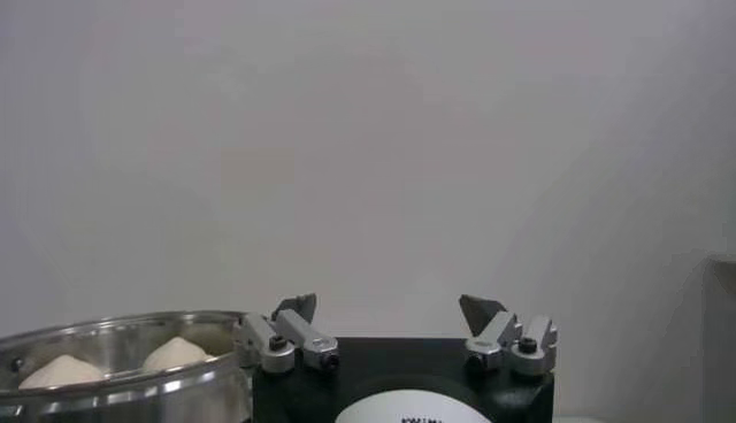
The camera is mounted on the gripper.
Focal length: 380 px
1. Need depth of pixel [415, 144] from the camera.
70.8 centimetres
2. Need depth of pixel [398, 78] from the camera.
71.7 centimetres
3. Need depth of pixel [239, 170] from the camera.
70.8 centimetres
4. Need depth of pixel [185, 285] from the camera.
69.4 centimetres
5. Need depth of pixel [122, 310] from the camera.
69.3 centimetres
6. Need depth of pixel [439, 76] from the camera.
71.8 centimetres
